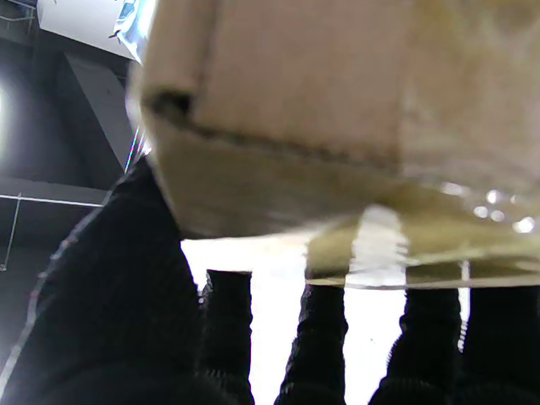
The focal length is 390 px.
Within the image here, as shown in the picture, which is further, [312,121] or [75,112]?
[75,112]

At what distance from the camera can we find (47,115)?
3.781 meters

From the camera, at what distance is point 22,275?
2.861m

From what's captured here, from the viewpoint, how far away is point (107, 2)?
338.5cm

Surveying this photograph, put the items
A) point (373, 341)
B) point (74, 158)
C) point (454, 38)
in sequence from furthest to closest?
point (74, 158), point (373, 341), point (454, 38)

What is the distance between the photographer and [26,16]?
156.30 inches

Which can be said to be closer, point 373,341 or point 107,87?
point 373,341

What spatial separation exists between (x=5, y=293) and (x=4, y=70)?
2.227 meters

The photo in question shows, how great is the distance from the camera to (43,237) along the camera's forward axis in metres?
3.040

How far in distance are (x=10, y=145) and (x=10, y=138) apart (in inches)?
3.60

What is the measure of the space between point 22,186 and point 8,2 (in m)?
2.349

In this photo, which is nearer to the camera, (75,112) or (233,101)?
(233,101)

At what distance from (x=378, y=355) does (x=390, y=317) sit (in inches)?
2.64

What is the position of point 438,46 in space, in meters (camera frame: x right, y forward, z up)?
(0.025, 0.056, 0.023)

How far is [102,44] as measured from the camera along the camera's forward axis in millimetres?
3887

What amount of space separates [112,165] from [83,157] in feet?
1.464

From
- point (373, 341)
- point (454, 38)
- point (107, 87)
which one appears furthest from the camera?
point (107, 87)

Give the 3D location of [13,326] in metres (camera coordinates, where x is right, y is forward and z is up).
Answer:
(-1.658, 2.603, -0.806)

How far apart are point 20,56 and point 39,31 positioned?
12.48 inches

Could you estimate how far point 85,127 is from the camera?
358.5 cm

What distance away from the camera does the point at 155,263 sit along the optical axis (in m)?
0.068

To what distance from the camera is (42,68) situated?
3.984 m

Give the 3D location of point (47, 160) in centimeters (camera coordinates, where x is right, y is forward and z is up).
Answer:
(-188.9, 343.1, 35.2)
